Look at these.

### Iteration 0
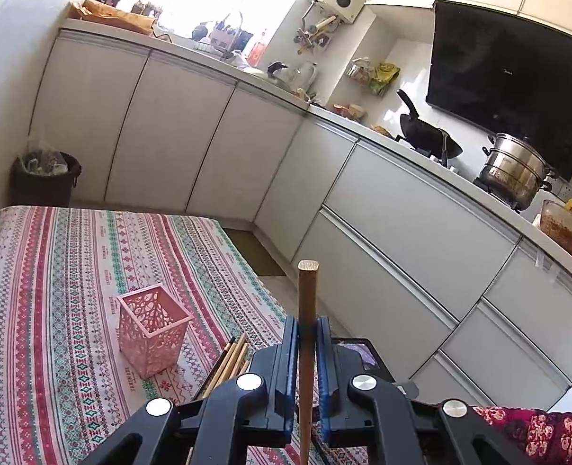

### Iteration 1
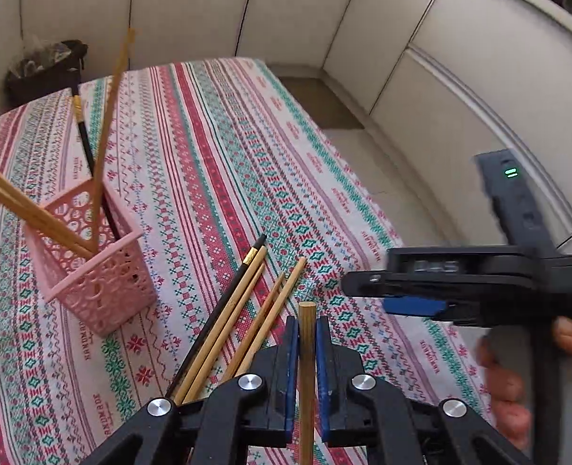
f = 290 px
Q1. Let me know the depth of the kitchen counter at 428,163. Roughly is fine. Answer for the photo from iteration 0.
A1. about 869 millimeters

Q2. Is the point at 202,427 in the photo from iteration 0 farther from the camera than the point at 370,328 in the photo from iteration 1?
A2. no

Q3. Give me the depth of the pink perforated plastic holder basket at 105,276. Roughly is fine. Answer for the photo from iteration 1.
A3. about 161 millimeters

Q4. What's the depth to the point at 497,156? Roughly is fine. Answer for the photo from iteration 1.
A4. about 161 millimeters

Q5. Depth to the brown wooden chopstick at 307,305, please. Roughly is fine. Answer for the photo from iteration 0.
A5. about 102 millimeters

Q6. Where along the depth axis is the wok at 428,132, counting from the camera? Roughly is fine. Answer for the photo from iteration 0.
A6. about 1063 millimeters

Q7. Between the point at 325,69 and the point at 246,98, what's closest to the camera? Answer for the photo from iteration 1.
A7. the point at 246,98

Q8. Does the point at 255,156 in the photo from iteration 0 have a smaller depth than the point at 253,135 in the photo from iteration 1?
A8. no

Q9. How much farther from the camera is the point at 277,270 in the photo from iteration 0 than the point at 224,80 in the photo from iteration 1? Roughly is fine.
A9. 968 millimeters

